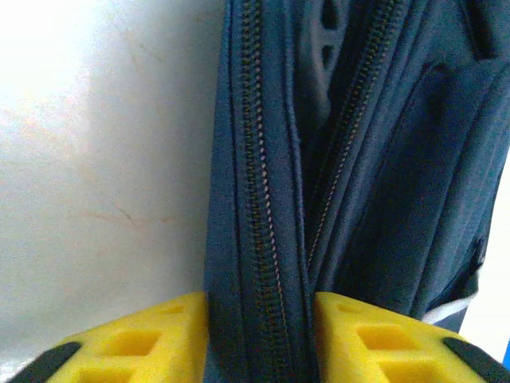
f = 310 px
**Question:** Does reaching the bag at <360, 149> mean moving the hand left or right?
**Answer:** right

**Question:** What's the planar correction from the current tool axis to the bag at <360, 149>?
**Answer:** right by 1.4in, up by 1.4in

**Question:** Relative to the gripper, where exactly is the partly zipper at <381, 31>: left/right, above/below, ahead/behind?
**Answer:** right by 1.5in, up by 2.9in, forward by 1.7in

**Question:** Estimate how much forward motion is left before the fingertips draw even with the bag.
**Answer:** ~1.6in

